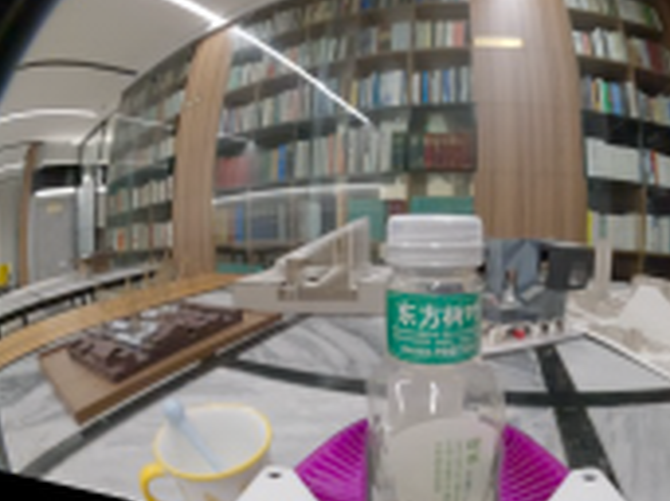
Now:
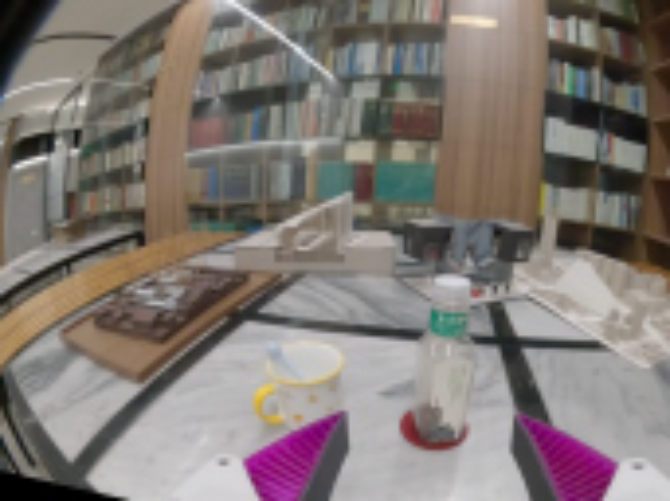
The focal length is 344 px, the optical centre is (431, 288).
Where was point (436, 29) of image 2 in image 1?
[461, 53]
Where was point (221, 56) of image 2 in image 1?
[244, 92]
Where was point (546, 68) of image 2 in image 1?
[578, 86]
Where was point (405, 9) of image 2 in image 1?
[427, 35]
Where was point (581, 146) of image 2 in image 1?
[624, 168]
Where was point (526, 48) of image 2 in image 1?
[556, 67]
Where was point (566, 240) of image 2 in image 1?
[620, 274]
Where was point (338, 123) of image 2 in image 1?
[367, 158]
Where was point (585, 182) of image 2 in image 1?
[632, 206]
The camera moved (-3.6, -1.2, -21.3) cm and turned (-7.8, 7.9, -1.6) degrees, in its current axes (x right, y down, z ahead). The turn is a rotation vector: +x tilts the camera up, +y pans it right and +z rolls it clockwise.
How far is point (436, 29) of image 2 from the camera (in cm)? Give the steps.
Match in image 1: (461, 53)
Lens distortion: too large to triangulate
Depth by eye ≈ 204.1 cm
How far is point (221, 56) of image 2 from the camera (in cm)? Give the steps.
Match in image 1: (244, 92)
Lens distortion: too large to triangulate
Depth by eye ≈ 204.7 cm
